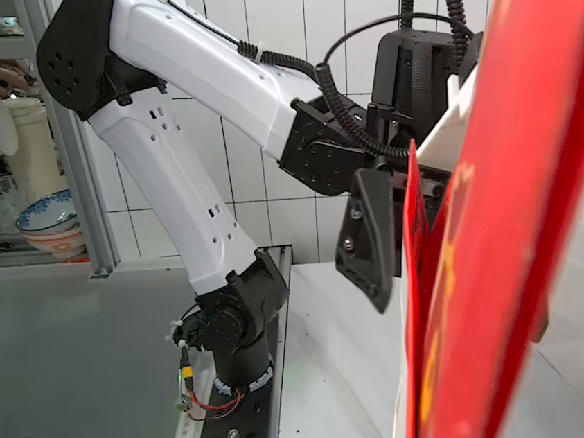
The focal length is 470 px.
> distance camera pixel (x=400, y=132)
36.0 cm.
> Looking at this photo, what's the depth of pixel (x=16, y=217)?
93.6 cm.
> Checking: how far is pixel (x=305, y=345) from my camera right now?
63.7 cm.
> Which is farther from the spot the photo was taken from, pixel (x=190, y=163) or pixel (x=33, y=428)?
Pixel (x=33, y=428).
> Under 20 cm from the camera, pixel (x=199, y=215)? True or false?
False.
